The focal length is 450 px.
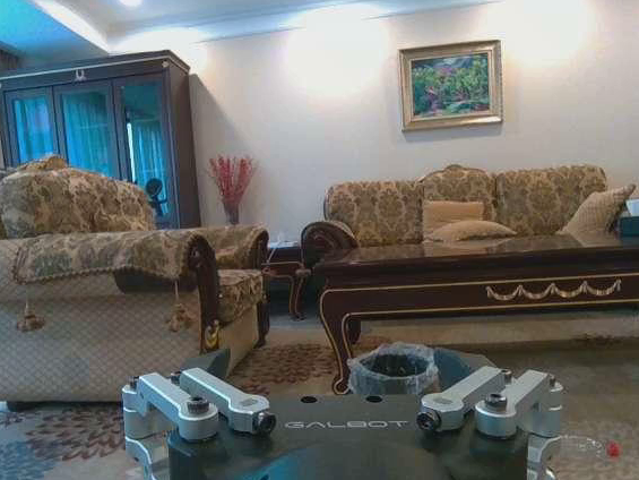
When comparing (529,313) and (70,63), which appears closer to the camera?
(529,313)

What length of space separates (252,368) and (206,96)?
265.3 centimetres

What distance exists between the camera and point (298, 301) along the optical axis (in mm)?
3025

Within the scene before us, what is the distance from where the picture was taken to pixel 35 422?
1574 millimetres

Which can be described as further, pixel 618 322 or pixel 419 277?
pixel 618 322

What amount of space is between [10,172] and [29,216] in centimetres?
20.0

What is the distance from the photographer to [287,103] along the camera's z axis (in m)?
3.793

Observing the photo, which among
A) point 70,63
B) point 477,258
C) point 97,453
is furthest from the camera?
point 70,63

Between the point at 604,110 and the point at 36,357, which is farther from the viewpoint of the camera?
the point at 604,110

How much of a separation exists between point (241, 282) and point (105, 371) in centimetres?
62.1

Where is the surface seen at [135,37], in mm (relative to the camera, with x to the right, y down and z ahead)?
(-1608, -1763, 3908)

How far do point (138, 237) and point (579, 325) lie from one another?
229.1 centimetres

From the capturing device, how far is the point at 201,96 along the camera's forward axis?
12.688 feet

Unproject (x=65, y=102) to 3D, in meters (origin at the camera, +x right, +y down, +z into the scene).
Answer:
(-2.070, -1.118, 3.609)

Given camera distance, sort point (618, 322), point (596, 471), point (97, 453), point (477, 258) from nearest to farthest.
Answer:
point (596, 471) < point (97, 453) < point (477, 258) < point (618, 322)

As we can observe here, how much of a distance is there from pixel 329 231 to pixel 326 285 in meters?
1.239

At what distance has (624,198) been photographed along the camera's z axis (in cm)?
276.1

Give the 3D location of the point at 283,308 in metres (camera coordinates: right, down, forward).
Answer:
(-0.274, 0.531, 3.422)

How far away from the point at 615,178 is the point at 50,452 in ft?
13.153

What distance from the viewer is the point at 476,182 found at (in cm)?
338.7

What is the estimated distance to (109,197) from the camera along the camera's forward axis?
2.113 meters

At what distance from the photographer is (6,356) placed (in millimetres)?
1644

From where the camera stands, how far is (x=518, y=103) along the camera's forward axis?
359.5 cm
